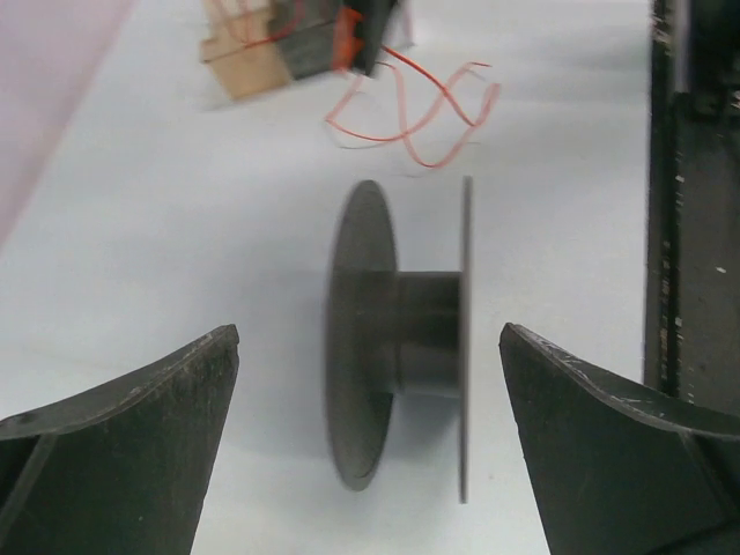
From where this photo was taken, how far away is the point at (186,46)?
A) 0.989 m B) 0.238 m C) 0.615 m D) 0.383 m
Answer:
C) 0.615 m
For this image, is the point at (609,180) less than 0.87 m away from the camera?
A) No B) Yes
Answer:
B) Yes
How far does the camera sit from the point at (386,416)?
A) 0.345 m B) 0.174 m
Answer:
A) 0.345 m
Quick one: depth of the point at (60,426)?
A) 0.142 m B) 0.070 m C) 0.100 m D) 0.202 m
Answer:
B) 0.070 m
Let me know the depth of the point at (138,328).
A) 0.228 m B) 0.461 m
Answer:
B) 0.461 m
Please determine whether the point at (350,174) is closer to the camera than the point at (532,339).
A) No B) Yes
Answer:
A) No
